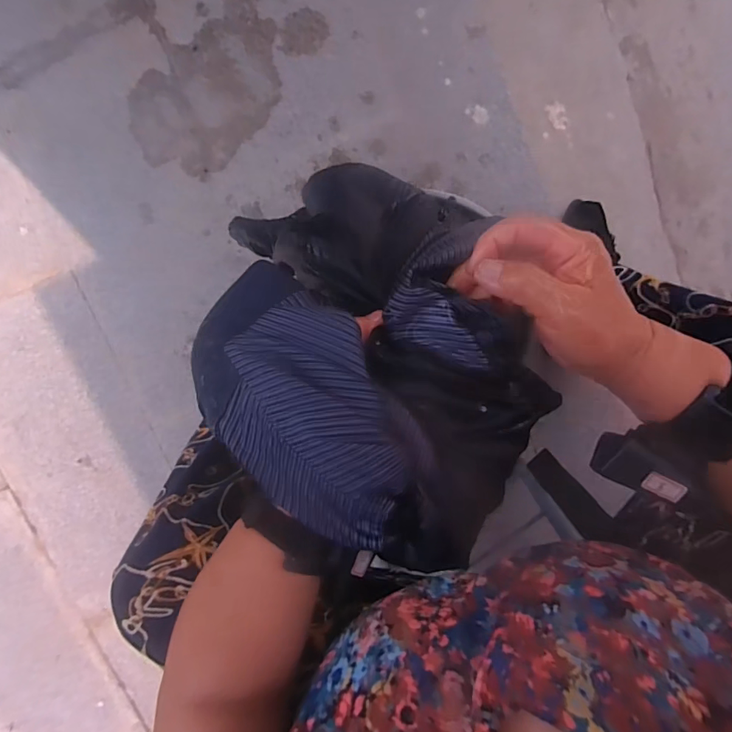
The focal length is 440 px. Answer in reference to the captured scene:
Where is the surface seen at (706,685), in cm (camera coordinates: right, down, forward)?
(15.1, 14.2, 19.6)

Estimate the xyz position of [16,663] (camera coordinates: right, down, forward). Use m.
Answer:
(-0.690, 0.587, 0.870)

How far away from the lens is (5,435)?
2.697 ft

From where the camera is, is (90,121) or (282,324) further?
(90,121)

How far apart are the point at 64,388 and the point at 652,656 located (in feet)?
2.940

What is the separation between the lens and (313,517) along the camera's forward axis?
27.7cm

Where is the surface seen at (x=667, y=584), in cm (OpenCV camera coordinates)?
(17.0, 12.3, 24.9)

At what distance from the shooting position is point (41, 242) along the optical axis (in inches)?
29.80

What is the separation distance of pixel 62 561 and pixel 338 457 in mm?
919

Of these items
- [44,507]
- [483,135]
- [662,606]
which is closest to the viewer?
[662,606]

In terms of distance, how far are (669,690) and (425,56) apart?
0.764 meters

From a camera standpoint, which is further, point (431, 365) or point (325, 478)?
point (431, 365)

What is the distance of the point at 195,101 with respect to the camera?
2.285ft

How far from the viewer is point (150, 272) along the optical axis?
0.732m

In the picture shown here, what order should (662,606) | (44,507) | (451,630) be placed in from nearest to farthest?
(662,606), (451,630), (44,507)

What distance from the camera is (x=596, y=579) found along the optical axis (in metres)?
0.254

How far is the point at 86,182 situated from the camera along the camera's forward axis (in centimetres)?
71.6

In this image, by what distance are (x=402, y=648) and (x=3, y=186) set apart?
922mm

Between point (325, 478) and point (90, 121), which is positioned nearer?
point (325, 478)

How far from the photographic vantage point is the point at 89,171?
0.713 m

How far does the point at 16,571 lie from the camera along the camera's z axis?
35.53 inches

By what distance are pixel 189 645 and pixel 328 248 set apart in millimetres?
294

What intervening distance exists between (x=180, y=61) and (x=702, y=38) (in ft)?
2.721
